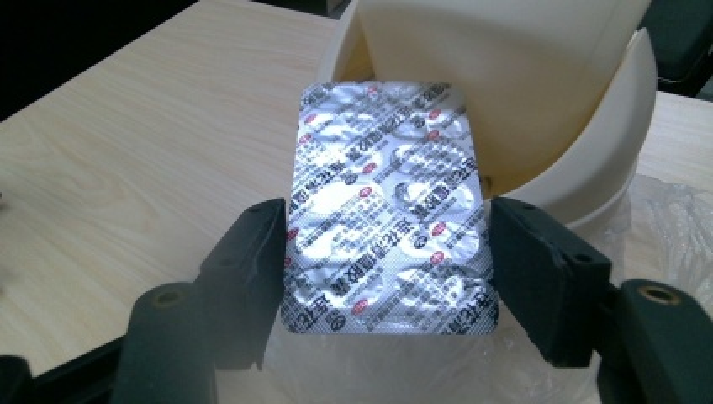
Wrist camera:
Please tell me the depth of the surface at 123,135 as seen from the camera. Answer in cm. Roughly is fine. 39 cm.
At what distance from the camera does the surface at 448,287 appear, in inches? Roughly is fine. 3 in.
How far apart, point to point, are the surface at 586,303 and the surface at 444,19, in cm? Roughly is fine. 10 cm.
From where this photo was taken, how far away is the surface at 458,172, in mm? 95 mm.
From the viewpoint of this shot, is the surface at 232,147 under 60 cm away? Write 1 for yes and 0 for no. 1
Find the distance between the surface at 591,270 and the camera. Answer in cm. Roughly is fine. 6 cm.
